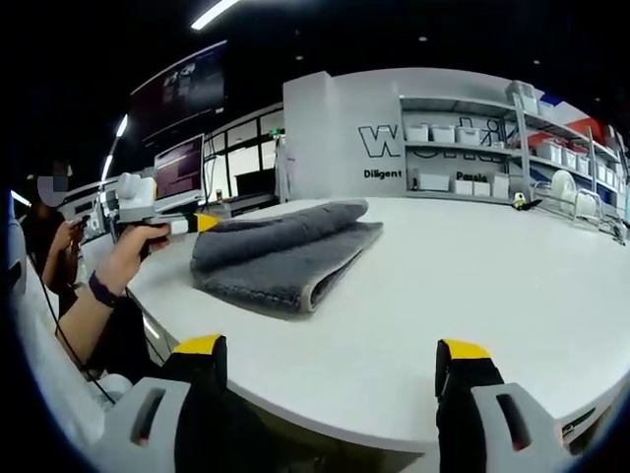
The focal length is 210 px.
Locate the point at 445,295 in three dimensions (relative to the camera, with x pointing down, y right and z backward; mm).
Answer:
(54, 133, -201)

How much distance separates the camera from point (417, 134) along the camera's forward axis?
1933mm

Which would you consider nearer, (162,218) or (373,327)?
(373,327)

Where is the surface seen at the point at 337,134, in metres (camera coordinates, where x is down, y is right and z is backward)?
(-1.589, 0.150, -2.651)

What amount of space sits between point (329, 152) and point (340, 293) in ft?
9.143

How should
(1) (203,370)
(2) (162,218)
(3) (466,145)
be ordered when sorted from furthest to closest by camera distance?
1. (3) (466,145)
2. (2) (162,218)
3. (1) (203,370)

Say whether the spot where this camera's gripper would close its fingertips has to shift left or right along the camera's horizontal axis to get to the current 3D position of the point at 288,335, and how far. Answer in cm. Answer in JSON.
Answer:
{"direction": "left", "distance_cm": 4.4}

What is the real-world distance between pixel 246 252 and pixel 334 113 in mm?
2945

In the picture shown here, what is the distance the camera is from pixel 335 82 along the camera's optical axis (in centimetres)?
240.8

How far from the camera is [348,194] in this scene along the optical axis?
292.6cm

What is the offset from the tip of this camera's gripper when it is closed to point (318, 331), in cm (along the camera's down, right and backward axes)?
(1.9, -1.8, -4.5)

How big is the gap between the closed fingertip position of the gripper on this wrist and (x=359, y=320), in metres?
0.060

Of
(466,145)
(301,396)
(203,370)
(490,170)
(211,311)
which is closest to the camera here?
(203,370)

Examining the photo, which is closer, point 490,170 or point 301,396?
point 301,396

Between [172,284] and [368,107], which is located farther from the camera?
[368,107]

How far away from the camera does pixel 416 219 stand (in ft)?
1.884

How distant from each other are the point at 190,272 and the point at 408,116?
2.939 metres

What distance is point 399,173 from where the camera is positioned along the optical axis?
8.457 ft

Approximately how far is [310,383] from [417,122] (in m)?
3.003

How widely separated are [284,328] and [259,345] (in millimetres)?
30

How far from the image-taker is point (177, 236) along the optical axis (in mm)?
270

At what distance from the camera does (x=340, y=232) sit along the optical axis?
17.24 inches

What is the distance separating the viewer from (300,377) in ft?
0.406

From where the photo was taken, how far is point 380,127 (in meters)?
2.450

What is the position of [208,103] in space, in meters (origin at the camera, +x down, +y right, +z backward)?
(-0.512, -0.425, -0.525)

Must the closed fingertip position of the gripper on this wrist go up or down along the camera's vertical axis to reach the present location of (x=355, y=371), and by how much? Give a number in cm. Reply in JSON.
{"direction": "down", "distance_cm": 3.3}

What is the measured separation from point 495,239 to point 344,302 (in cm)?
39.0
